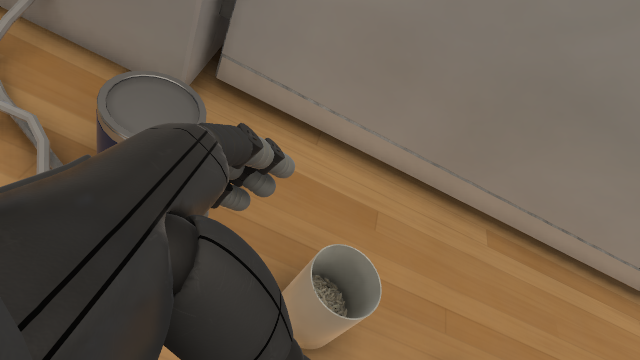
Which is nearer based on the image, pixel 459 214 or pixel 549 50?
pixel 549 50

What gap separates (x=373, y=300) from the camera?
0.41m

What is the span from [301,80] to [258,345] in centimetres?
55.4

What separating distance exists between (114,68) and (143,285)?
2.016ft

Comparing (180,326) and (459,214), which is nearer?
(180,326)

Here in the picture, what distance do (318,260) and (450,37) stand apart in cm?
32.7

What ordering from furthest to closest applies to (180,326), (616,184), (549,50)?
(616,184) → (549,50) → (180,326)

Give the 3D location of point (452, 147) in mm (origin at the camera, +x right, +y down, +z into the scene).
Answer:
(210, -52, 629)

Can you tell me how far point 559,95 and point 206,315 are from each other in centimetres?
58.6

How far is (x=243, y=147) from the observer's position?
0.466 feet

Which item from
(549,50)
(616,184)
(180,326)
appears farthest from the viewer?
(616,184)

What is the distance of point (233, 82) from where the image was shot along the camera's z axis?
0.63 metres

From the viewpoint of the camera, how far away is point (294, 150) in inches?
24.95

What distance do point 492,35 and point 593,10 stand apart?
0.11 metres

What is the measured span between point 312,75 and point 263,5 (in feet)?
0.39

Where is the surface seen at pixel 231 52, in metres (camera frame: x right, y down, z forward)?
(-0.133, -0.191, 0.596)

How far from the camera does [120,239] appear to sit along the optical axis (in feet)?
0.20

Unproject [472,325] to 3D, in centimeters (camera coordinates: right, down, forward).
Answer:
(22.1, 21.1, 57.5)

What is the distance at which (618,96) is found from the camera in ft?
1.69

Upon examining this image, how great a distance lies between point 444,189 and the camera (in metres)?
0.70

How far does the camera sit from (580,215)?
0.67 metres

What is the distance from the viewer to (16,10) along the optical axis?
1.637 ft
